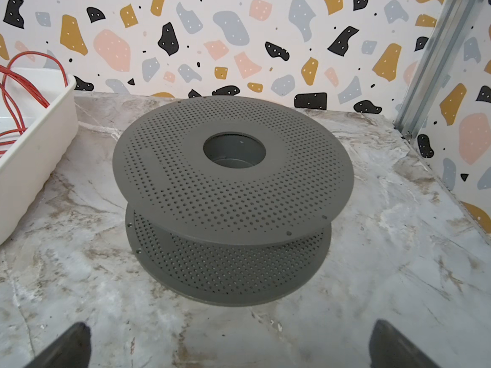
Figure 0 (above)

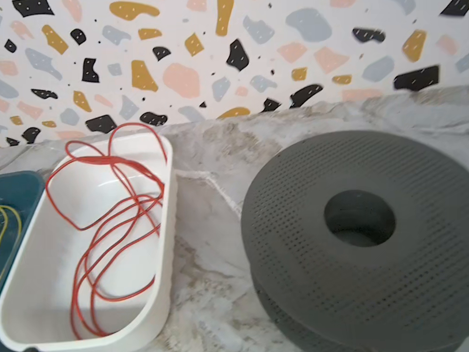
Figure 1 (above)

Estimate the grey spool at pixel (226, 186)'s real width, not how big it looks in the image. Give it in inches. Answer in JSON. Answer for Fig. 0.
{"result_in": 6.0}
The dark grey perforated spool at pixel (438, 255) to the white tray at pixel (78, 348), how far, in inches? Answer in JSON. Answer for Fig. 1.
{"result_in": 11.1}
